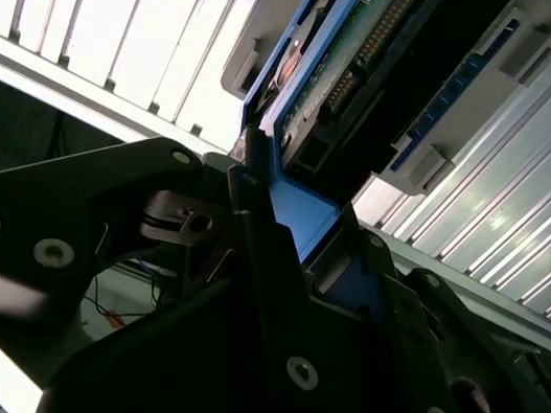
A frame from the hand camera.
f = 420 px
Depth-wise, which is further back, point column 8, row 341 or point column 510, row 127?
point column 510, row 127
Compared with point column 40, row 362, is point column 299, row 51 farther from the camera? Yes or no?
Yes
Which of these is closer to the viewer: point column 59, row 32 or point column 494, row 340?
point column 494, row 340
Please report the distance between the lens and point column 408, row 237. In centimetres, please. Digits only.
42.1
